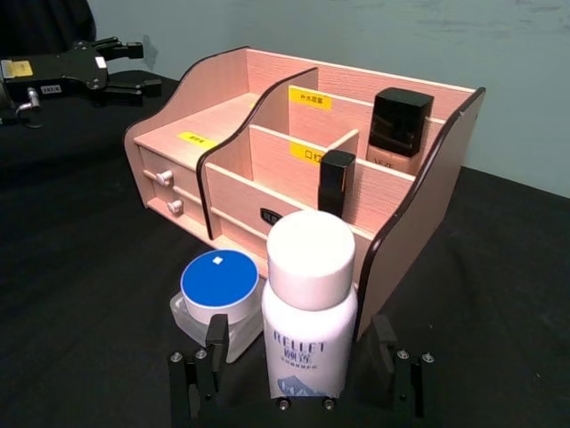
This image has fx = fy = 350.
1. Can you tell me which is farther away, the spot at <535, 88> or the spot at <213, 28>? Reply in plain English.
Given the spot at <535, 88> and the spot at <213, 28>, the farther one from the lens is the spot at <213, 28>.
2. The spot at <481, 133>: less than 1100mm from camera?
Yes
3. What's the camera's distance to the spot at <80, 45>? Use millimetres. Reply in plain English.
The depth at the spot at <80, 45> is 396mm.
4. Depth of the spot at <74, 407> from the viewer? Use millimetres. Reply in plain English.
The spot at <74, 407> sits 225mm from the camera.
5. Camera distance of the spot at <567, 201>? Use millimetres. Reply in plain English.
In this image, the depth of the spot at <567, 201> is roughly 393mm.
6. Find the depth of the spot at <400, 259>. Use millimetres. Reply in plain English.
The camera is separated from the spot at <400, 259> by 270mm.
